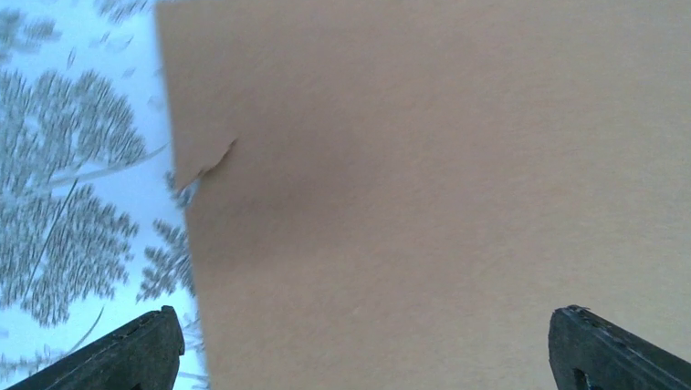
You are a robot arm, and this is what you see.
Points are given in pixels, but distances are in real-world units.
Input: How far is the spot at (531, 94) from the spot at (89, 109)?
Output: 8.1 inches.
Input: Estimate depth: the spot at (375, 191).
Output: 7.0 inches.
Input: What's the camera's distance to the spot at (120, 357)?
Output: 2.9 inches.
Input: Along the viewing direction, how far away is the spot at (436, 257)?
Output: 7.0 inches.
Input: The spot at (436, 257) is how far from the spot at (375, 191)?
Output: 1.6 inches.
